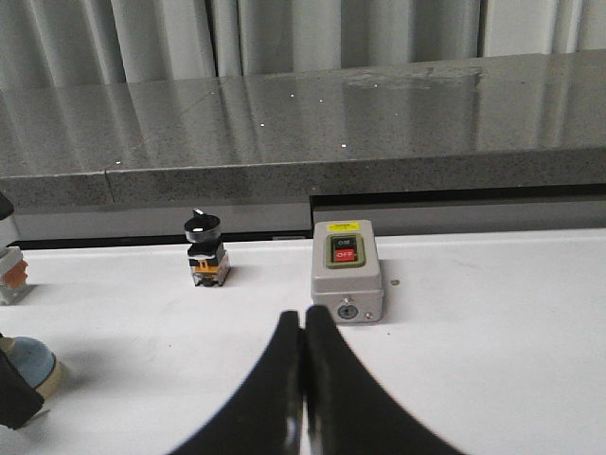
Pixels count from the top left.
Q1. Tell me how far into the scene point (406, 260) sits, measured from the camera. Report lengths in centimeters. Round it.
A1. about 48 cm

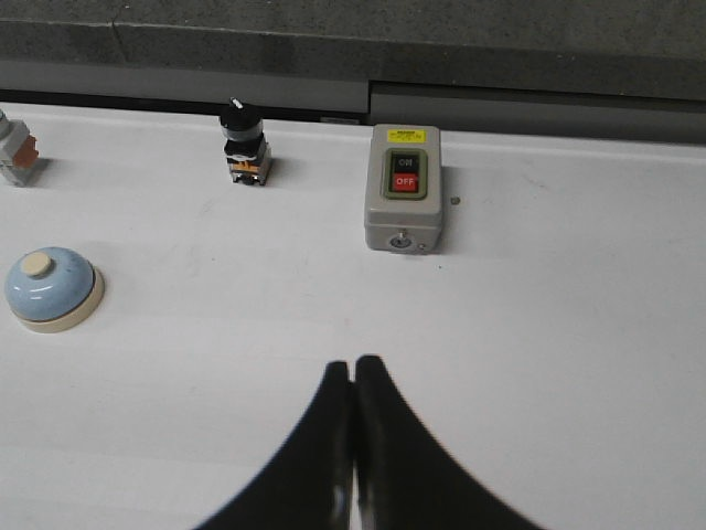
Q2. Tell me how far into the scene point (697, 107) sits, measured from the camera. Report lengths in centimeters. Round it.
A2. about 49 cm

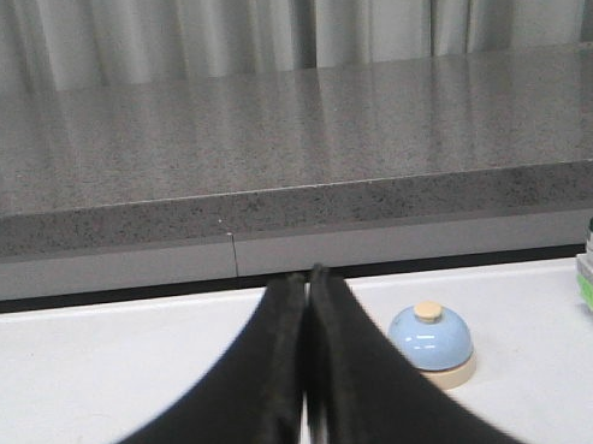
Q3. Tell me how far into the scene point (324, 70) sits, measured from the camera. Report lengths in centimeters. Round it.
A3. about 107 cm

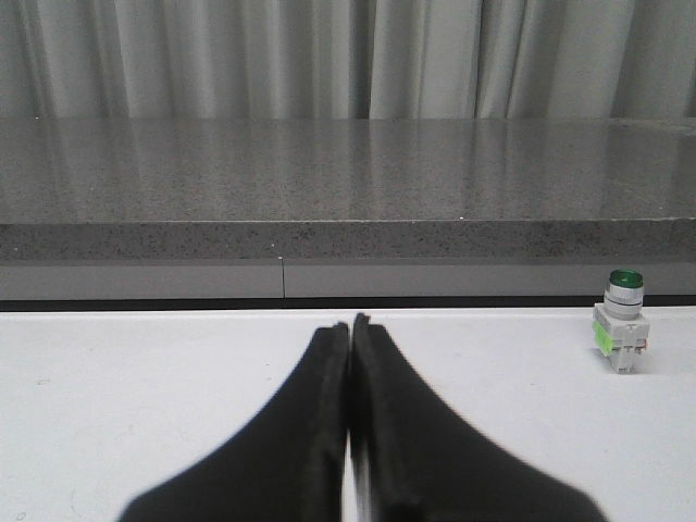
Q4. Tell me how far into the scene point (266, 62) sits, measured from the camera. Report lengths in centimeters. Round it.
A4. about 109 cm

